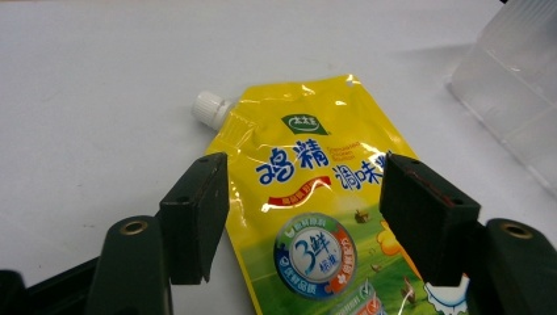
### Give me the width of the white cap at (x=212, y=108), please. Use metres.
0.022 metres

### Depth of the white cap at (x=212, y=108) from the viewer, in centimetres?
17.9 centimetres

